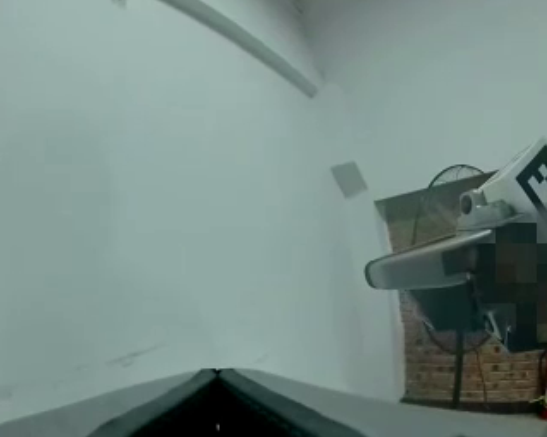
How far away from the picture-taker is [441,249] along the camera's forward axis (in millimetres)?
187

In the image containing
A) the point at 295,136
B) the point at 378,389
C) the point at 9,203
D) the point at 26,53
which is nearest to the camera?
the point at 9,203

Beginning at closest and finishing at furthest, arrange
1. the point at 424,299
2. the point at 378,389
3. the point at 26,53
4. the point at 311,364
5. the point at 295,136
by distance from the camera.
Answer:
1. the point at 424,299
2. the point at 26,53
3. the point at 311,364
4. the point at 295,136
5. the point at 378,389

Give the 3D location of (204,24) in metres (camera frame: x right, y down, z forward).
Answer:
(-0.230, -0.770, 0.877)

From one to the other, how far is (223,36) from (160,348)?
1151 mm

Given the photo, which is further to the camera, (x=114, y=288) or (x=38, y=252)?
(x=114, y=288)

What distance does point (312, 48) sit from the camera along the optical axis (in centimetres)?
179.5

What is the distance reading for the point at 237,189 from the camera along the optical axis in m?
0.788

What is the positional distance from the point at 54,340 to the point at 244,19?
1.341 m

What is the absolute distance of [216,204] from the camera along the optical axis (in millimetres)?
697

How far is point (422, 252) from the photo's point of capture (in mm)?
197

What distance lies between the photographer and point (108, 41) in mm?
508

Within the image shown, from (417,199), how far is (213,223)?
1420 mm

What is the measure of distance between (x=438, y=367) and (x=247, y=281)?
4.910 feet

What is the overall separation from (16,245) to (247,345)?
0.611m

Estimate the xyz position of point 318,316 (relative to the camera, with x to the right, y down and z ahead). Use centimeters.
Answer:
(19.6, 40.2, 104.9)

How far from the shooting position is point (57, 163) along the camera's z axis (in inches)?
14.46

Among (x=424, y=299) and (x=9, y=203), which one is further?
(x=9, y=203)

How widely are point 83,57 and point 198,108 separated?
0.348 meters

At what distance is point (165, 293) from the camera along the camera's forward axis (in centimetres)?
50.3

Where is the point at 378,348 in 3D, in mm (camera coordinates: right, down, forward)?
(650, 752, 1432)

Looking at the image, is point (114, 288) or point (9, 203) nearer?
point (9, 203)

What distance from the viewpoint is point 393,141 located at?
1524mm
